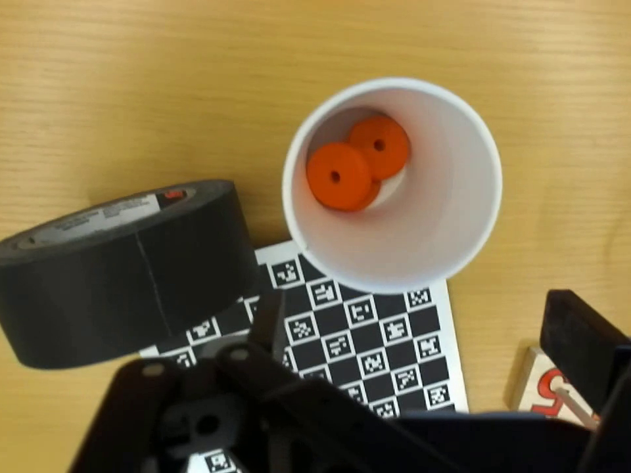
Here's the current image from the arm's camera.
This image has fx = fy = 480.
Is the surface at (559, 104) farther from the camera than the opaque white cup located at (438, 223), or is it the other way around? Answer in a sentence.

Ranking the surface at (559, 104) and the opaque white cup located at (438, 223) by depth, the farther comes out as the surface at (559, 104).

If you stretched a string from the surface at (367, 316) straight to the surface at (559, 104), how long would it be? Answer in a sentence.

The surface at (367, 316) and the surface at (559, 104) sit about 17.8cm from each other.

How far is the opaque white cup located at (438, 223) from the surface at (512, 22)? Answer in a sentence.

The straight-line distance between the opaque white cup located at (438, 223) and the surface at (512, 22) is 13.8cm.

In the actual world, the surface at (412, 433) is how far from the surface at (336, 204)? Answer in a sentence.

The vector from the surface at (412, 433) to the surface at (336, 204) has a length of 18.8cm.

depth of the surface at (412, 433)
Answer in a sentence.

The surface at (412, 433) appears at a camera distance of 8.8cm.

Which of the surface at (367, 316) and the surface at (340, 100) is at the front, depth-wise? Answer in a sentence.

Between the surface at (340, 100) and the surface at (367, 316), the nearer to the camera turns out to be the surface at (340, 100).

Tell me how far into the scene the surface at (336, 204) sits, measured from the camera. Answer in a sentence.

In camera coordinates, the surface at (336, 204) has a depth of 26.8cm.

